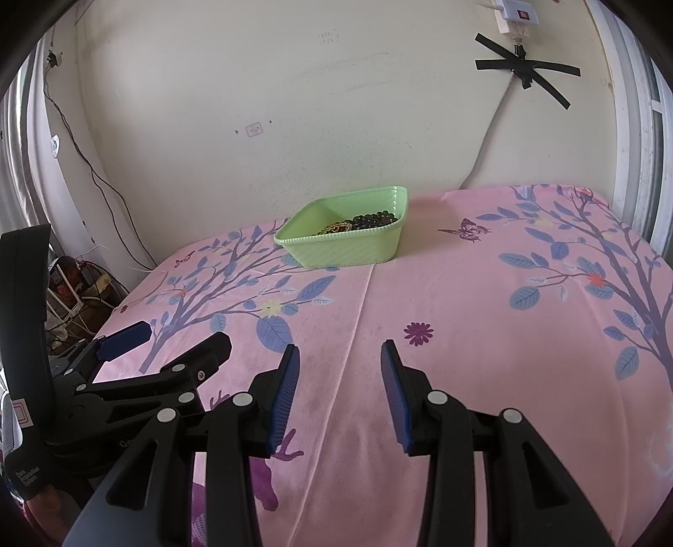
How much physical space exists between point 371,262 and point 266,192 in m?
0.310

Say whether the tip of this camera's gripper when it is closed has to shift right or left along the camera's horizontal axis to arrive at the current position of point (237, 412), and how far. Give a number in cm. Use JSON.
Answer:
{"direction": "left", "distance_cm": 3.2}

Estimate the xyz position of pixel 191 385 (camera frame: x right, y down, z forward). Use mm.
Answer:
(-67, 45, 98)

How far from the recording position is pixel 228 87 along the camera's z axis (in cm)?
35.0

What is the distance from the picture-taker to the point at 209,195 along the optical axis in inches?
20.46

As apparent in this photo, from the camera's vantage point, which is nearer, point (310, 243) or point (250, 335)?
point (250, 335)

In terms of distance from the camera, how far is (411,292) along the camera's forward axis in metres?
0.257

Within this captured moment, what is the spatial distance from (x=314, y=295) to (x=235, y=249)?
0.286 meters

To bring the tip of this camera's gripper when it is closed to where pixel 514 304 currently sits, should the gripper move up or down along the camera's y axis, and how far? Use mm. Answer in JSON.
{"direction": "up", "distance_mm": 21}

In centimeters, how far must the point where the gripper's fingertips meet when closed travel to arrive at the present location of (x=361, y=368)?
8.0

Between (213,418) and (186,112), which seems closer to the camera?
(213,418)

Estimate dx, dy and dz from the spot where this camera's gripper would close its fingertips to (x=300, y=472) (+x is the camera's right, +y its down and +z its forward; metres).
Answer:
(-0.027, 0.091, 0.015)

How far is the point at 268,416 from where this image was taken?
7.3 centimetres

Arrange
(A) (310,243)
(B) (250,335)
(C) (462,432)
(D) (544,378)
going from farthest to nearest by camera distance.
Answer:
(A) (310,243)
(B) (250,335)
(D) (544,378)
(C) (462,432)

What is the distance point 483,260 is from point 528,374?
152 millimetres

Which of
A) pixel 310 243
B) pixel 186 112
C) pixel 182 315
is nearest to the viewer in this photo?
pixel 310 243

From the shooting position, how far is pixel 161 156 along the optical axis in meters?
0.462

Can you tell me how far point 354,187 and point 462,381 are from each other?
39.0 cm

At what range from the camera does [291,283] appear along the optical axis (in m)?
0.331

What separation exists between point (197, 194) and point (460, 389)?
62.8 centimetres

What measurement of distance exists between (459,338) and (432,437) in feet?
0.493

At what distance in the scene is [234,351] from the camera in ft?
0.847

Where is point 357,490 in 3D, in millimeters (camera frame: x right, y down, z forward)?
(13, 128, 126)

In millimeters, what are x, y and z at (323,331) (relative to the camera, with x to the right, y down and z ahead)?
(-14, 43, 248)

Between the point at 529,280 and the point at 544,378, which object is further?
the point at 529,280

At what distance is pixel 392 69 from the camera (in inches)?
11.67

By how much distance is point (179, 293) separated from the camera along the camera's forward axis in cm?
41.1
